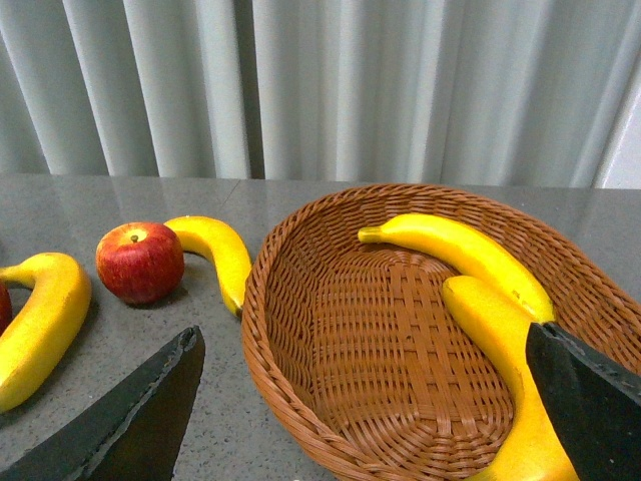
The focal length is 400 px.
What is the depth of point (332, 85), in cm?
58.2
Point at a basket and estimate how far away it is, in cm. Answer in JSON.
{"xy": [362, 363], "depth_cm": 28.2}
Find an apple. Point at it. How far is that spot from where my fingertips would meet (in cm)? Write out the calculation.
Where the fingertips would meet: at (352, 334), depth ≈ 10.0 cm
Apple: at (138, 255), depth ≈ 32.7 cm
Ahead = object depth − fingertip depth = 32.7 − 10.0 = 22.7 cm
Right of the fingertips ≈ -15.8 cm
Down from the fingertips ≈ -1.5 cm
Total distance = √(ahead² + right² + down²) = √(22.7² + (-15.8)² + (-1.5)²) = 27.7 cm
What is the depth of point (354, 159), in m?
0.625
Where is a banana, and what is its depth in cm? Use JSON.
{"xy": [34, 343], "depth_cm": 27.2}
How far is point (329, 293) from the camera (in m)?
0.350
